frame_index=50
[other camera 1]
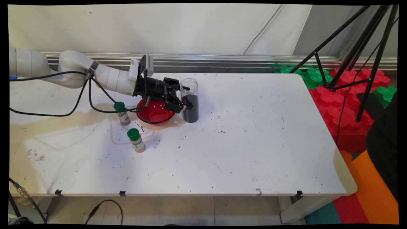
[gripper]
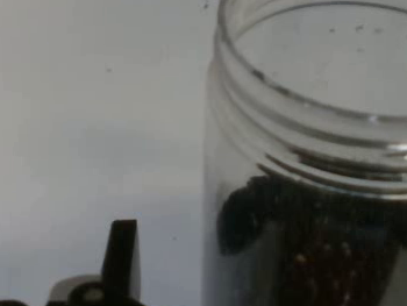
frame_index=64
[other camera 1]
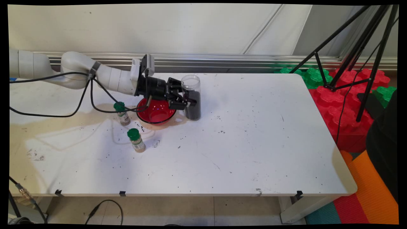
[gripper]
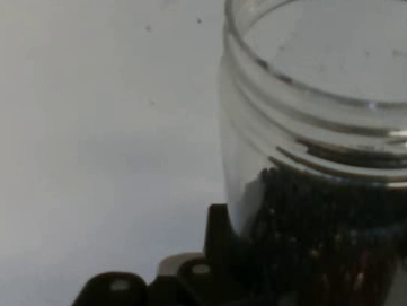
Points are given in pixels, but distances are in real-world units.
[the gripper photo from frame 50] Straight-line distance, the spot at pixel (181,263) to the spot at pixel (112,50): 16.6 cm.
